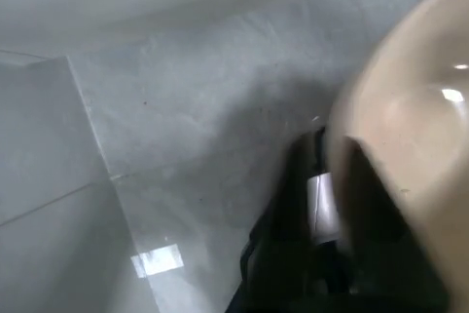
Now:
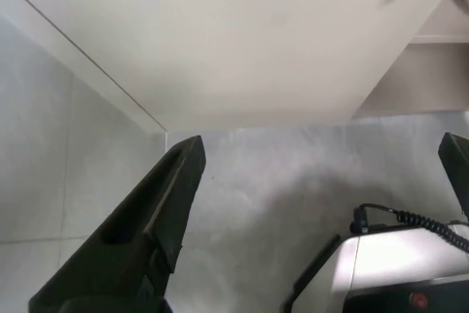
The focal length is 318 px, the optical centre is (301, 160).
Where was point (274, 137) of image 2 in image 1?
[211, 35]
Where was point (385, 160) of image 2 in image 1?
[365, 42]
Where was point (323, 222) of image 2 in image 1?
[292, 136]
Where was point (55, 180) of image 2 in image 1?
out of view
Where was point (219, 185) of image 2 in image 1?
[155, 111]
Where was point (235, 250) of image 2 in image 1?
[195, 182]
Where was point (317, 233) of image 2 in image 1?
[287, 150]
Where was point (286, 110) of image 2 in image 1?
[194, 2]
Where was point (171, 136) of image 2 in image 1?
[73, 56]
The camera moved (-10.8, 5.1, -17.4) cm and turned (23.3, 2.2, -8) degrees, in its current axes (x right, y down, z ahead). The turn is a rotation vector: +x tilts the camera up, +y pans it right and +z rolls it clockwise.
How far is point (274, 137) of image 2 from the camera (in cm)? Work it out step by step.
Same point in image 1: (211, 35)
Lens distortion: small
Corrected for the turn = (211, 35) rotated by (-23.3, -2.2, 8) degrees = (213, 158)
Shift in x = 213 - 274 = -61 px
Pixels from centre = 213 - 301 = -88 px
Depth = (focal length * move right - pixels from centre * move ahead) / shift = (318 * (-10.8) - (-88) * (-17.4)) / (-61) = (-3434.4 - 1531.2) / (-61) = -4965.6 / (-61) = 81.4 cm
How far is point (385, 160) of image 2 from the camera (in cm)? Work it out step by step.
Same point in image 1: (365, 42)
Lens distortion: small
Corrected for the turn = (365, 42) rotated by (-23.3, -2.2, 8) degrees = (355, 185)
Shift in x = 355 - 385 = -30 px
Pixels from centre = 355 - 301 = 54 px
Depth = (focal length * move right - pixels from centre * move ahead) / shift = (318 * (-10.8) - 54 * (-17.4)) / (-30) = (-3434.4 - (-939.6)) / (-30) = -2494.8 / (-30) = 83.2 cm
